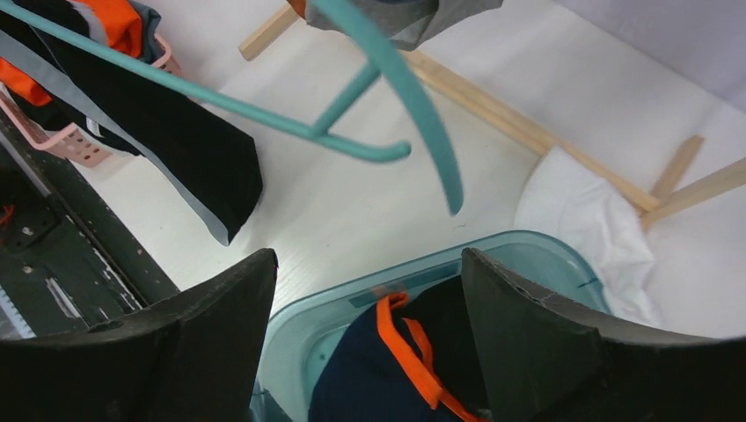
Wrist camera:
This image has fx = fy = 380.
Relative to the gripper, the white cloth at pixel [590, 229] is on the right.
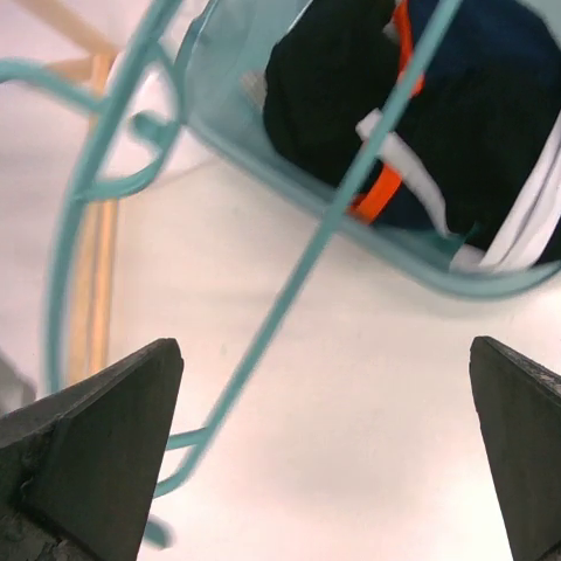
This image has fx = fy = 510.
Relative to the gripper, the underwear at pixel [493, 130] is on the right.
